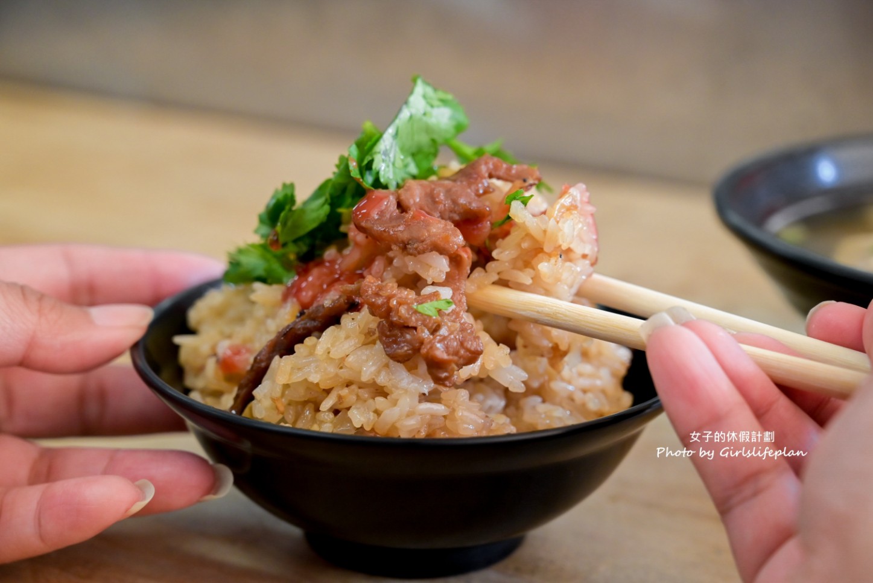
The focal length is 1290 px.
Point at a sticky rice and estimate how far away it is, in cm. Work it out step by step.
Location: (406, 389)
Edge pixels: (186, 379), (630, 351)
Span in pixels = sqrt((630 - 186)^2 + (379 - 351)^2) = 445 px
Actual span ≈ 9.6 cm
Depth = focal length * actual span / span in pixels = 1290 * 9.6 / 445 = 27.8 cm
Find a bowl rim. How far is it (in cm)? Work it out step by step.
Location: (335, 436)
Edge pixels: (134, 367), (658, 410)
Span in pixels = sqrt((658 - 134)^2 + (410 - 367)^2) = 526 px
Actual span ≈ 10.6 cm
Depth = focal length * actual span / span in pixels = 1290 * 10.6 / 526 = 26.0 cm
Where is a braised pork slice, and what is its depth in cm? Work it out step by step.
Location: (288, 344)
Edge pixels: (230, 407), (349, 295)
Span in pixels = sqrt((349 - 230)^2 + (407 - 295)^2) = 163 px
Actual span ≈ 3.5 cm
Depth = focal length * actual span / span in pixels = 1290 * 3.5 / 163 = 27.7 cm
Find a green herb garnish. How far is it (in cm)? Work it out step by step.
Location: (353, 183)
Edge pixels: (224, 280), (460, 107)
Span in pixels = sqrt((460 - 224)^2 + (280 - 107)^2) = 293 px
Actual span ≈ 6.8 cm
Depth = focal length * actual span / span in pixels = 1290 * 6.8 / 293 = 29.9 cm
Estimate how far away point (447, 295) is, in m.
0.267
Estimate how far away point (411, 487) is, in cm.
26.1
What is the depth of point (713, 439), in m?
0.232
